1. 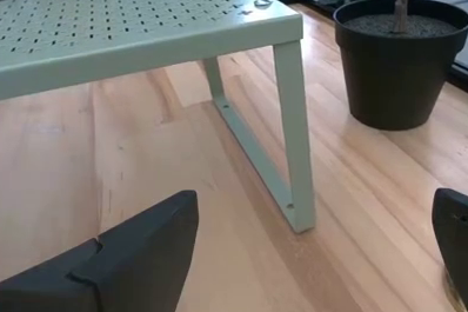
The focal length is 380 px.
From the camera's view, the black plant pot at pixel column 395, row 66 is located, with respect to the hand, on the right.
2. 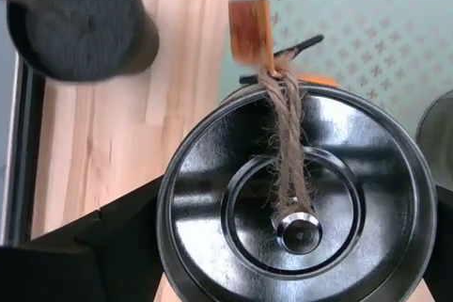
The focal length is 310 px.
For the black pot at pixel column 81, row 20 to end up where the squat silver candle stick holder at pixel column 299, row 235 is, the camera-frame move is 17cm right, 13cm down and 19cm back.
